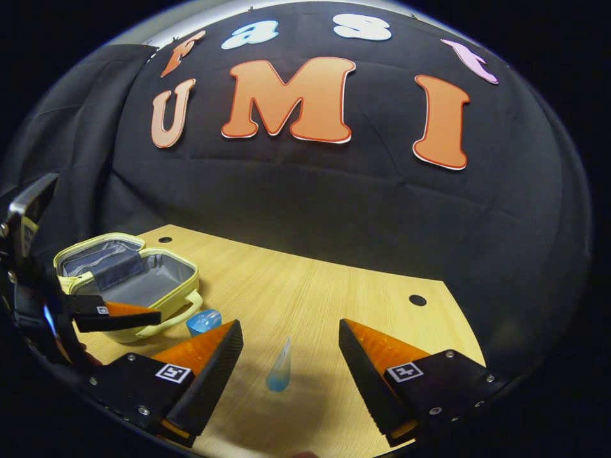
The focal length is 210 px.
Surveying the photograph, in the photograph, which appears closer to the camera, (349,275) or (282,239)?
(349,275)

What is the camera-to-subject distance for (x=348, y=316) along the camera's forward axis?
15.65 inches

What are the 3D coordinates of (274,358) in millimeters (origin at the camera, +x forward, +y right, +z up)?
(273, -46, -243)

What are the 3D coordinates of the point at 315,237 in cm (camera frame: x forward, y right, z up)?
(60.2, 2.9, -2.9)

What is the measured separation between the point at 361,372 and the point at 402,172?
18.89 inches

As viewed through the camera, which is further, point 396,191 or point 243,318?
point 396,191

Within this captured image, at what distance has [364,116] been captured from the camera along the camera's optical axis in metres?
0.41

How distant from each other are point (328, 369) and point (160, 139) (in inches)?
37.66

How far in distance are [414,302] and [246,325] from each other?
0.41 m

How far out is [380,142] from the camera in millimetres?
425

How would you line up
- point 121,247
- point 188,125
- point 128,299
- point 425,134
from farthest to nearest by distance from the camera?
point 188,125, point 121,247, point 425,134, point 128,299

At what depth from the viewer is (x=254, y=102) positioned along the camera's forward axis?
453 millimetres

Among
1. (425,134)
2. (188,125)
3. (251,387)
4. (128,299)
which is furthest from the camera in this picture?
(188,125)

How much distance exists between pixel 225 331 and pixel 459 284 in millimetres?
708

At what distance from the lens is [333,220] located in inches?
21.97

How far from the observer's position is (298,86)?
406 millimetres

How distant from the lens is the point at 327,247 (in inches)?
23.81

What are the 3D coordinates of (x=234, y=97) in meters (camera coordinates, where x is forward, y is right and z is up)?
(0.455, -0.197, 0.445)

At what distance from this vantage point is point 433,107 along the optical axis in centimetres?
33.8

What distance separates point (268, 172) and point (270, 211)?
0.432ft

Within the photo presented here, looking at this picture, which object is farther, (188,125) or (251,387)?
(188,125)

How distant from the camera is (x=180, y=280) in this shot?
408 millimetres

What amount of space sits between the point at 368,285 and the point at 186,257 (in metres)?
0.54
